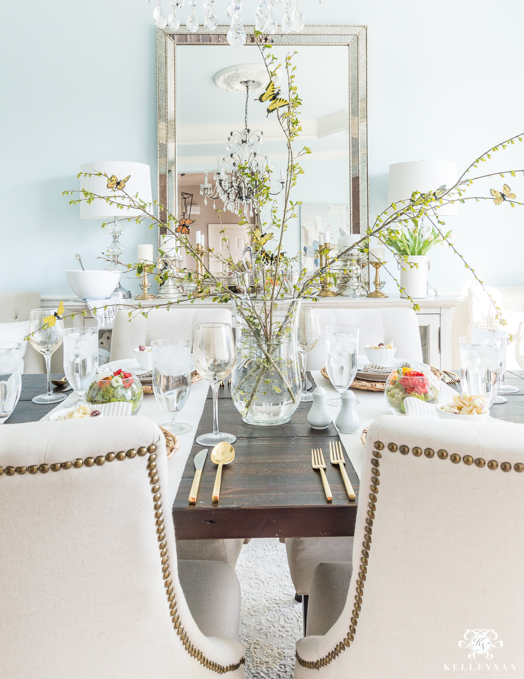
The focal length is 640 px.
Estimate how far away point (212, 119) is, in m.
2.973
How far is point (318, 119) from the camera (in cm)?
300.3
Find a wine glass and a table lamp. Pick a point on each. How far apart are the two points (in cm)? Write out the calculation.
Wine glass: at (214, 368), depth ≈ 123.7 cm
Table lamp: at (117, 194), depth ≈ 288.8 cm
Offset in the image plane ≈ 89.9 cm
Depth offset = 288.8 - 123.7 = 165.1 cm
Straight-line distance = √(offset in the image plane² + depth offset²) = √(89.9² + 165.1²) = 188.0 cm
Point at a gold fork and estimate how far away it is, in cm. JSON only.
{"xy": [340, 463], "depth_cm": 109.6}
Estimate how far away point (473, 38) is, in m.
3.009
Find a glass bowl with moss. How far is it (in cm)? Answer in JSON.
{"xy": [411, 388], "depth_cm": 129.2}
